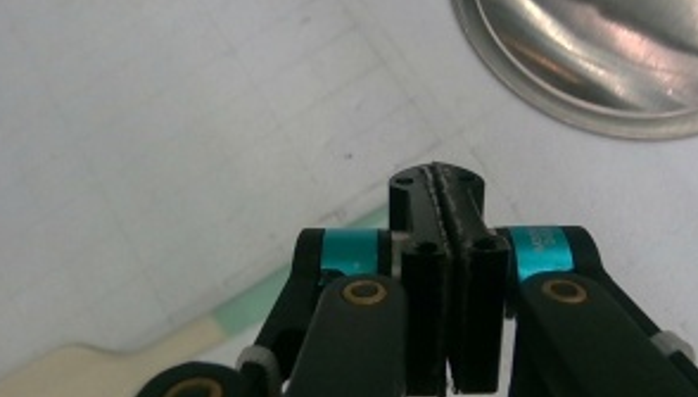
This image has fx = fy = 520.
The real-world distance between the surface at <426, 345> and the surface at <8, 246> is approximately 7.6 inches.
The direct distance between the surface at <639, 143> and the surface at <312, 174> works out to 4.9 inches.
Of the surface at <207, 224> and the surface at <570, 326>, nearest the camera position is the surface at <570, 326>.
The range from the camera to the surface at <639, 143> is 7.3 inches.
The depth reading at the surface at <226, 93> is 8.2 inches.
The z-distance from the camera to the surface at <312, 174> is 7.8 inches.
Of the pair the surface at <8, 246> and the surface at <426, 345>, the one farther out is the surface at <8, 246>.
